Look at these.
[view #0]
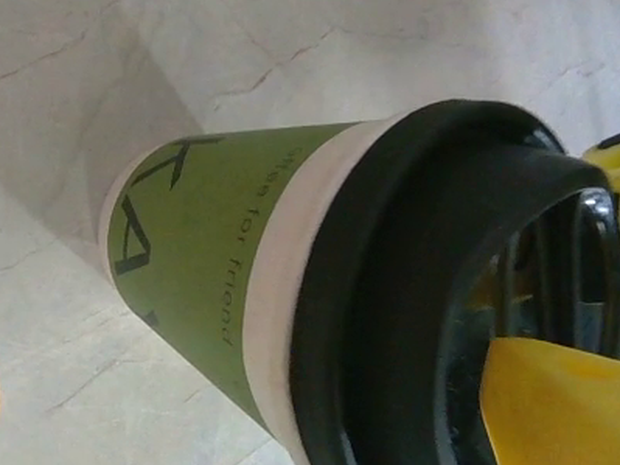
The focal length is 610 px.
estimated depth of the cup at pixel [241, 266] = 4.9 in.
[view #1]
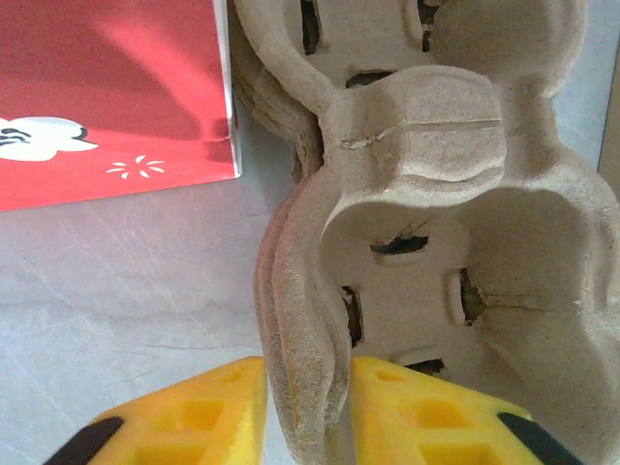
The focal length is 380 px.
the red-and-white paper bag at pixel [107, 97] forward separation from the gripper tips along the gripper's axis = 0.6 in.
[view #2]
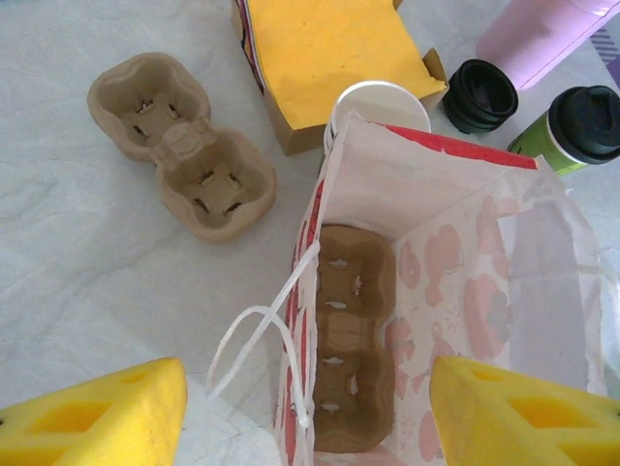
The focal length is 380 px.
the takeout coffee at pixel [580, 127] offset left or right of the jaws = 11.2 in to the right.
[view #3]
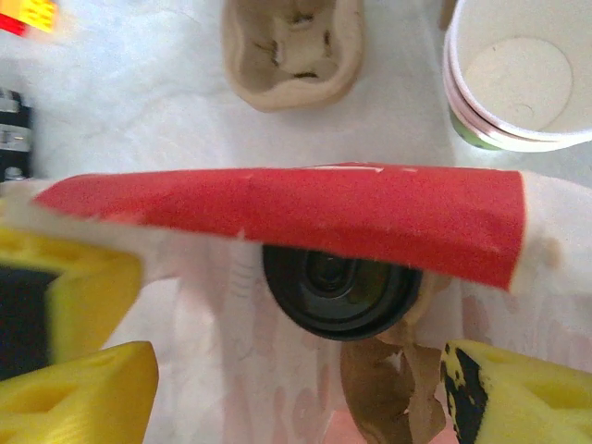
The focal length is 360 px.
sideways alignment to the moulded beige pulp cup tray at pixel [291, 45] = 0.1 in to the left.
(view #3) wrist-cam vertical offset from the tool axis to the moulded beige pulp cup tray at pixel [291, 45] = 2.8 in up.
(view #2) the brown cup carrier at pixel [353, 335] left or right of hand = Right.
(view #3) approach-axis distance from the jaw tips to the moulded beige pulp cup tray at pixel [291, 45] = 10.7 in.
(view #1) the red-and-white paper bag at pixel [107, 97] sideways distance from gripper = 1.7 in to the left.
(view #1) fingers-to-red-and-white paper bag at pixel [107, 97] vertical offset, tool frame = 2.5 in up.
